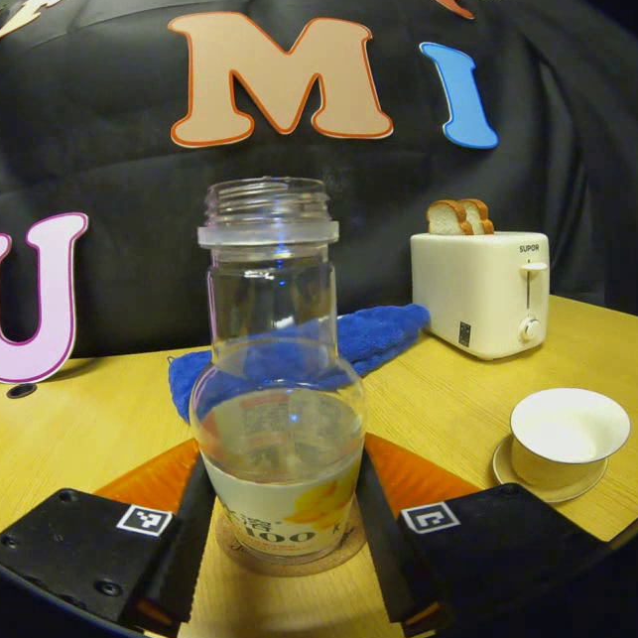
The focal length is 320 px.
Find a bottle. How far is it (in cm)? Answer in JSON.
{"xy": [275, 398], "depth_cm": 8.1}
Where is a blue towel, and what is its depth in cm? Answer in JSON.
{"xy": [377, 330], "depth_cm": 39.1}
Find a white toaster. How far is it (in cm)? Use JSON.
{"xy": [478, 274], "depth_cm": 30.9}
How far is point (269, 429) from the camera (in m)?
0.080
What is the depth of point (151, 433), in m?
0.256
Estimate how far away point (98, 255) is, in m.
0.429
